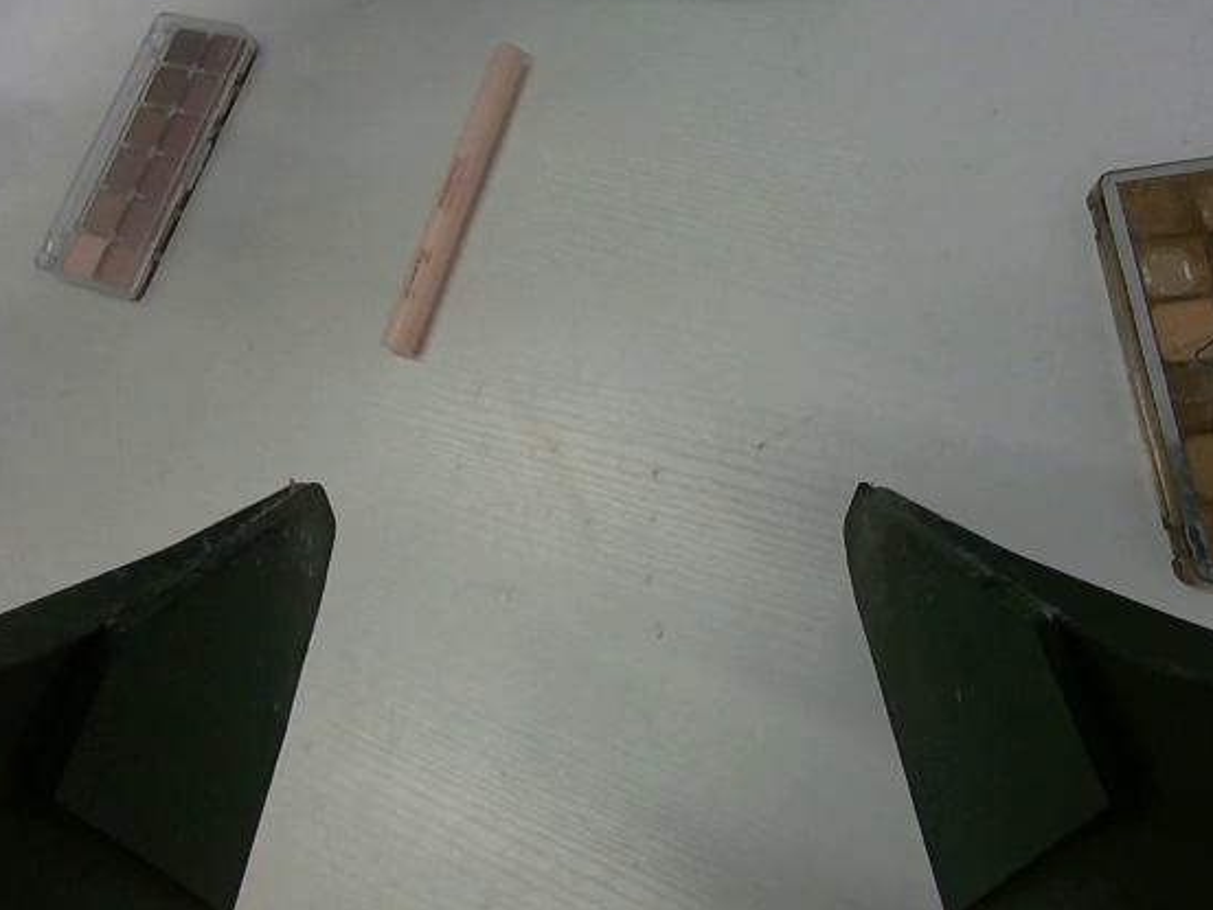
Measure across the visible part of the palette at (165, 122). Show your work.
Actual span ≈ 13.2 cm
Endpoints: (83, 286), (215, 23)
Apparent span = √((215 − 83)² + (286 − 23)²) = 294 px
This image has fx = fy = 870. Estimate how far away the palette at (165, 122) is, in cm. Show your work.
Distance from the camera = focal length × actual span ÷ apparent span = 870 × 13.2 ÷ 294 = 39.1 cm
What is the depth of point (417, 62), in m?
0.361
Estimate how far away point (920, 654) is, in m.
0.114
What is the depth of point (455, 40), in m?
0.360
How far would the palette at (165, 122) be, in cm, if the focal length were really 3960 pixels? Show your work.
Distance from the camera = focal length × actual span ÷ apparent span = 3960 × 13.2 ÷ 294 = 177.8 cm
